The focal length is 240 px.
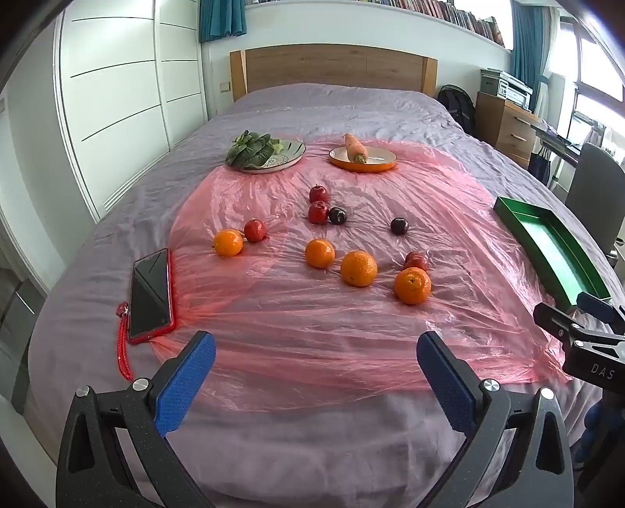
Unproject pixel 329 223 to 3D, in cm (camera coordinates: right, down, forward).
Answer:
(2.4, -6.3, 37.3)

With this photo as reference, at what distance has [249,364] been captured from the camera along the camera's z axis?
21.1 cm

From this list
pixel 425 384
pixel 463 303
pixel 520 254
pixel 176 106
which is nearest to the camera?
pixel 425 384

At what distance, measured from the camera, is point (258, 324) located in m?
0.24

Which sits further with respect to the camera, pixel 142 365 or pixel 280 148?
pixel 280 148

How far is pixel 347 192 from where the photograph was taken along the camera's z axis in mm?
419

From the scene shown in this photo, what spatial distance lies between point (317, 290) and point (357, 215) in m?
0.16

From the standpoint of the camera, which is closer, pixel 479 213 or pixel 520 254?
pixel 520 254

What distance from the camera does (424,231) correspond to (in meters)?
0.35

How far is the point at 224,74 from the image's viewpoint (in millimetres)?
1358

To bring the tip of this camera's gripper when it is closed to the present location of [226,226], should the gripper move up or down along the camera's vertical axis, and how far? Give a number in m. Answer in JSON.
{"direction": "up", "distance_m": 0.093}

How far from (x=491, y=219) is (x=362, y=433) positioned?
44.1 cm

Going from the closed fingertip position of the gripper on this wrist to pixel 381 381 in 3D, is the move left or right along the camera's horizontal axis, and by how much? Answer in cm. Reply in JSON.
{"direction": "right", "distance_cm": 6.2}

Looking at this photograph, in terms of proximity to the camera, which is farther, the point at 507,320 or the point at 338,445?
the point at 507,320

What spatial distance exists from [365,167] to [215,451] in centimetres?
55.5

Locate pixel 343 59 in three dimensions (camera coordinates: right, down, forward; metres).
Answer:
(0.217, -1.471, 1.253)

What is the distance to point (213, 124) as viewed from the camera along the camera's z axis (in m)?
0.92

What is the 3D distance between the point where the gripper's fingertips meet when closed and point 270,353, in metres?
0.11

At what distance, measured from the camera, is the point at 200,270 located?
30.0 centimetres

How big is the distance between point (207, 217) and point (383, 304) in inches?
11.71

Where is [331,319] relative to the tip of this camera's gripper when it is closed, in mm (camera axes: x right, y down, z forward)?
(19, 23, 115)

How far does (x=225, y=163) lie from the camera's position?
552mm

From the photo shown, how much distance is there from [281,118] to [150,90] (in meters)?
0.80

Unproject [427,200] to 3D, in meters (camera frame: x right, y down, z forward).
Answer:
(0.212, -0.117, 0.400)

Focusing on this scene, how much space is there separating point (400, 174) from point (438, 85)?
65.87 inches

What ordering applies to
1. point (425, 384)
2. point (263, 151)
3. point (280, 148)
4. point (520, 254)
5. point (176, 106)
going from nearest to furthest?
1. point (425, 384)
2. point (520, 254)
3. point (263, 151)
4. point (280, 148)
5. point (176, 106)

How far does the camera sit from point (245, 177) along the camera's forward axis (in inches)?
19.03
